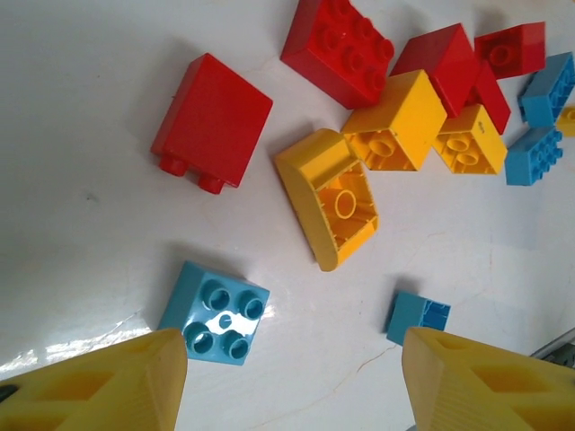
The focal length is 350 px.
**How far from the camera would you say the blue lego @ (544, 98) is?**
Close to 28.6cm.

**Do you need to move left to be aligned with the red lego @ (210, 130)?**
yes

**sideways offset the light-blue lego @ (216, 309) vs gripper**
That's 2.7cm to the left.

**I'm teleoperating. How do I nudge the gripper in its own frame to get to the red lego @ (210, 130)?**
The fingertips will meet the red lego @ (210, 130) after a gripper-frame move of 2.9cm to the left, 4.5cm up and 5.7cm forward.

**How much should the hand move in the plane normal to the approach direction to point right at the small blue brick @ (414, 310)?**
In the gripper's frame, pointing the fingers straight at the small blue brick @ (414, 310) calls for a shift of 7.4cm to the right and 7.2cm down.

